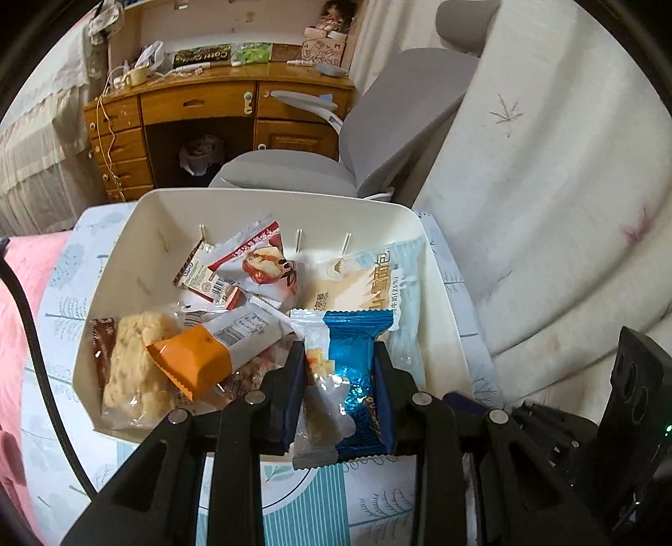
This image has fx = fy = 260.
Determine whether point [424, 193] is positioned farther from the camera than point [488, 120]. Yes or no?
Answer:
Yes
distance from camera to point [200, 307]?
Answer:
0.255 metres
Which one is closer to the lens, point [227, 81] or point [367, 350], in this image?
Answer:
Point [367, 350]
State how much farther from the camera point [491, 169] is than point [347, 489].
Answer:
0.111 metres
